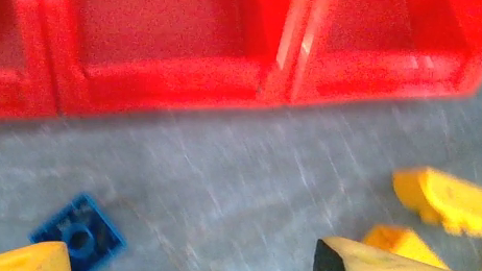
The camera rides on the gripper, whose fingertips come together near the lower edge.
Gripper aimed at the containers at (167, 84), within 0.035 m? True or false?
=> True.
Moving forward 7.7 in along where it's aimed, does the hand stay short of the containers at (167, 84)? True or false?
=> False.
